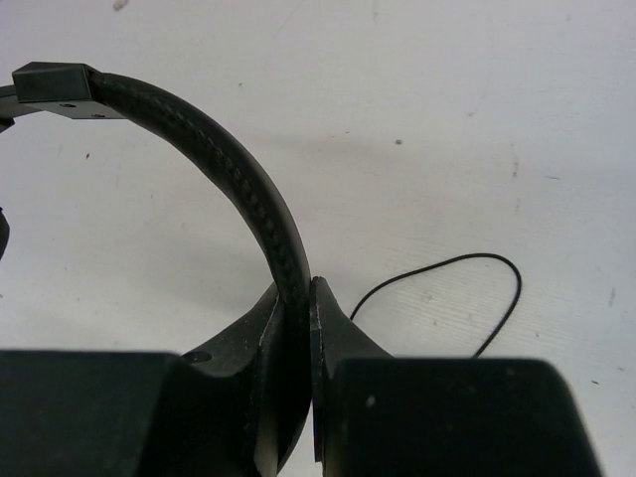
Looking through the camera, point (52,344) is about 0.458 meters away.
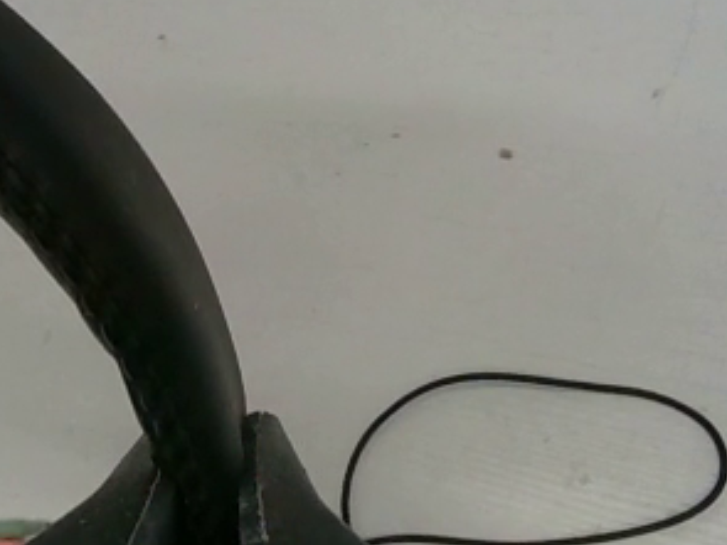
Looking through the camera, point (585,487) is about 0.421 meters away.
